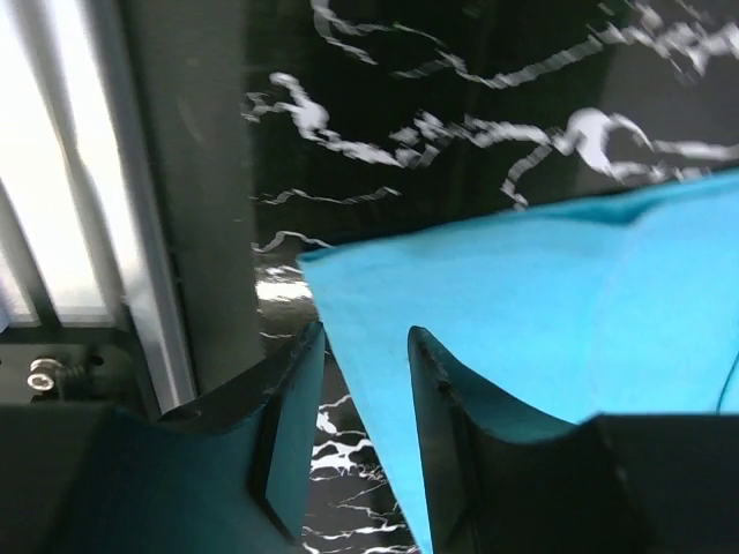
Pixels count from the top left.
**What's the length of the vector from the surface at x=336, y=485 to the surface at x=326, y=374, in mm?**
100 millimeters

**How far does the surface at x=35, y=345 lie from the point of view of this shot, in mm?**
185 millimeters

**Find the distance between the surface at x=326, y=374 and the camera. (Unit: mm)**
221 millimeters

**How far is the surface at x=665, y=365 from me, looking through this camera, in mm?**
240 millimeters

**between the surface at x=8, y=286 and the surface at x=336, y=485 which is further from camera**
the surface at x=336, y=485

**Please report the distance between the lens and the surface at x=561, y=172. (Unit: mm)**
169 millimeters

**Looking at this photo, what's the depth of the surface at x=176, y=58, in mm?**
149 millimeters

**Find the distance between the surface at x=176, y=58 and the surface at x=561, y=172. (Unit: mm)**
143 millimeters

